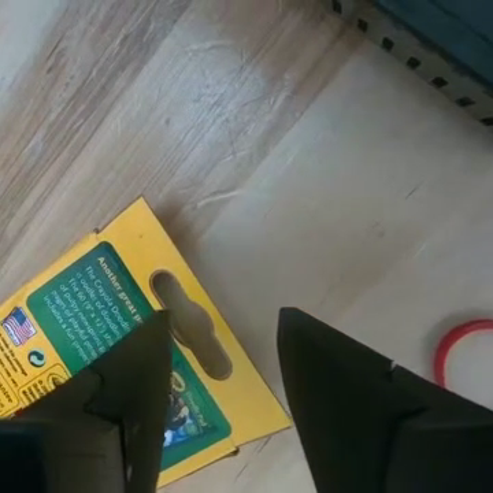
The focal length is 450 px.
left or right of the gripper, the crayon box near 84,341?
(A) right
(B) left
B
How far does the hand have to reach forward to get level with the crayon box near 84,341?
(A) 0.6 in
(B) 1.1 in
A
